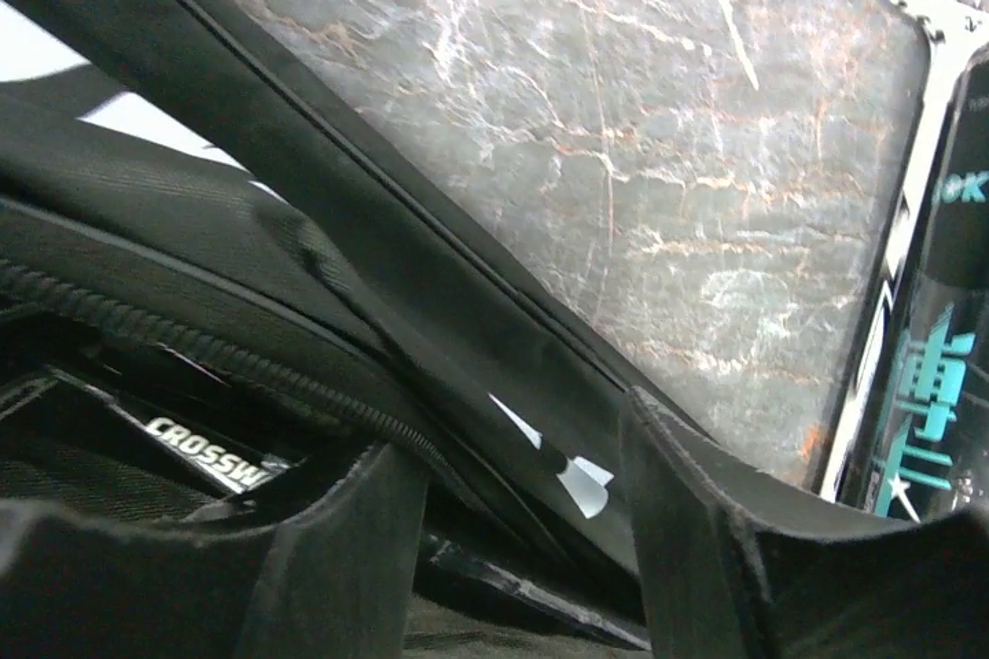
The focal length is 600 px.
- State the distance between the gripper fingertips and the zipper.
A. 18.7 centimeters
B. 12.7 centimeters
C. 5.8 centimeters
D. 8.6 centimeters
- D. 8.6 centimeters
